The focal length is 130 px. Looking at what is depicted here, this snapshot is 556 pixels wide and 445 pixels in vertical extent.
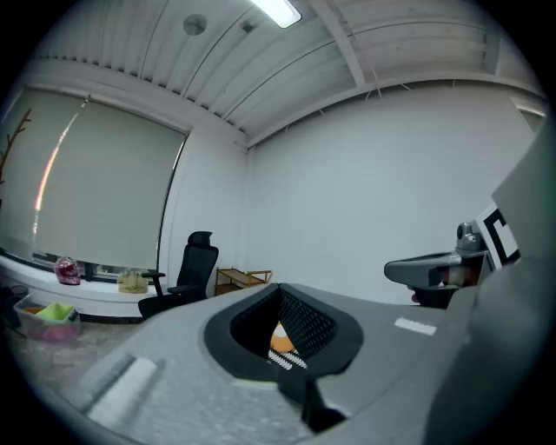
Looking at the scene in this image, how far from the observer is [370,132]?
1.02m

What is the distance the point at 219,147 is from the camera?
178.0cm

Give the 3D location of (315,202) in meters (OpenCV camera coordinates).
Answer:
(0.382, -0.187, 1.292)

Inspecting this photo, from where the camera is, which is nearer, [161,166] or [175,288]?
[175,288]

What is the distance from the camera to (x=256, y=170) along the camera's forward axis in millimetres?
2026

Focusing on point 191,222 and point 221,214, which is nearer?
point 191,222

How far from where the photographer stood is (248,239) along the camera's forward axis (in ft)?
5.99

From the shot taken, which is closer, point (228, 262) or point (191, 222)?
point (191, 222)

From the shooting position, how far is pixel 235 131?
6.559ft

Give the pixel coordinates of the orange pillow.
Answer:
(281,338)

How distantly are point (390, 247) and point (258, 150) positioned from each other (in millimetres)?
2289

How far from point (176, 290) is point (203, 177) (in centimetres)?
144.3

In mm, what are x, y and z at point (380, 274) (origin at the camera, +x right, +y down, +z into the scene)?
(788, 405, 816)

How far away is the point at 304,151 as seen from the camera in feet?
4.94

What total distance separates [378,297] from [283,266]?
93.3 centimetres

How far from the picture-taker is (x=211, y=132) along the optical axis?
1.68 metres

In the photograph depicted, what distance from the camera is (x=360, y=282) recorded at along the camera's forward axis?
89.9 cm

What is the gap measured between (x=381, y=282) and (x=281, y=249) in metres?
1.00
